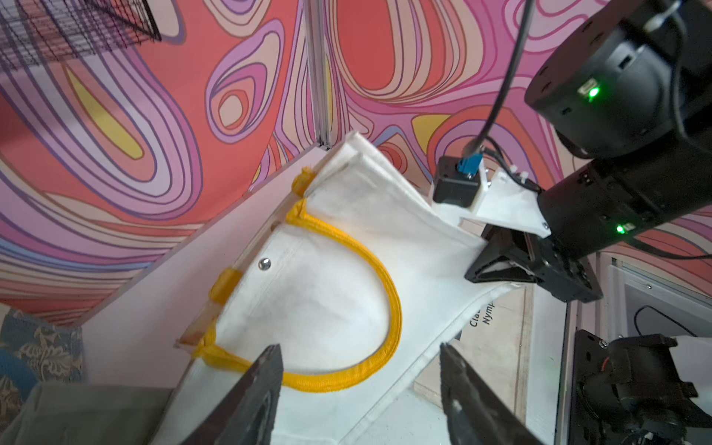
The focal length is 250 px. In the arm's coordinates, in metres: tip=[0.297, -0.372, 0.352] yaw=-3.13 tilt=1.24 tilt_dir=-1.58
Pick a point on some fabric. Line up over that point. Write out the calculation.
Fabric: at (312, 305)
Where the gripper would land: (346, 433)
Gap right in the picture ~ -0.032 m
Gap up in the picture ~ 0.065 m
Picture right, in the arm's axes = (cos(yaw), sin(yaw)) = (cos(-3.13), sin(-3.13)) = (-1.000, -0.012)
Picture up, in the arm's axes = (-sin(yaw), cos(yaw)) = (0.012, -1.000)
Move = gap right * picture right + gap up * picture up = -0.032 * (-1.000, -0.012) + 0.065 * (0.012, -1.000) = (0.033, -0.065) m
New position = tip + move = (0.297, -0.372) + (0.033, -0.065) = (0.330, -0.437) m
Distance to move = sqrt(0.033**2 + (-0.065)**2) = 0.073 m
Lined up before moving (within 0.02 m)? 0.073 >= 0.02, so no
